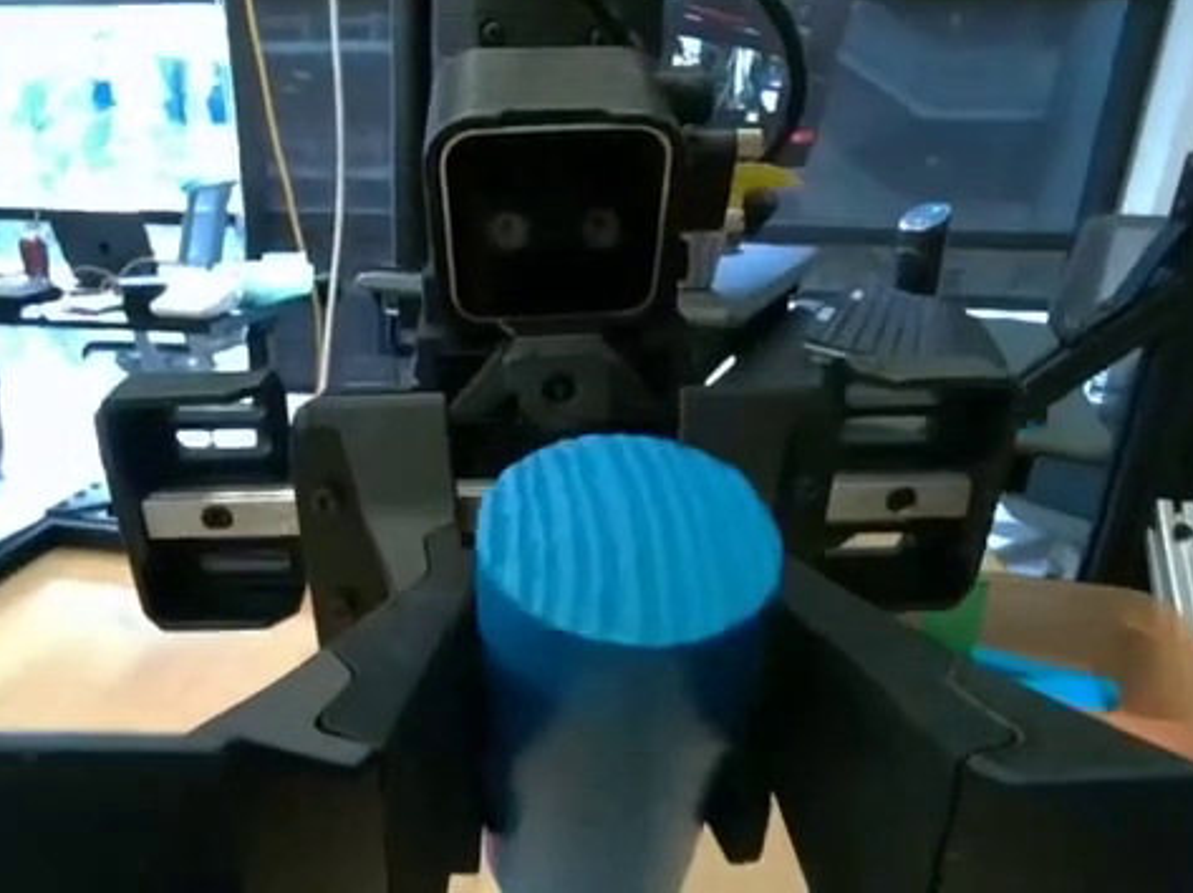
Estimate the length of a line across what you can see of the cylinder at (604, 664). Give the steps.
Actual size ≈ 2.6 cm
Edge pixels: (485, 664), (760, 664)
Size in the image = 760 − 485 = 275 px
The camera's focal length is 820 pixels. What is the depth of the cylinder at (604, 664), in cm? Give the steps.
Distance from the camera = focal length × actual size ÷ size in the image = 820 × 2.6 ÷ 275 = 7.8 cm
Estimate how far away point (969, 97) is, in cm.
276.9
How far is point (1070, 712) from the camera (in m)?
0.063
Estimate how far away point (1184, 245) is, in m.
0.424
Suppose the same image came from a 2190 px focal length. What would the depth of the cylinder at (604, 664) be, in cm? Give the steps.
Distance from the camera = focal length × actual size ÷ size in the image = 2190 × 2.6 ÷ 275 = 20.7 cm
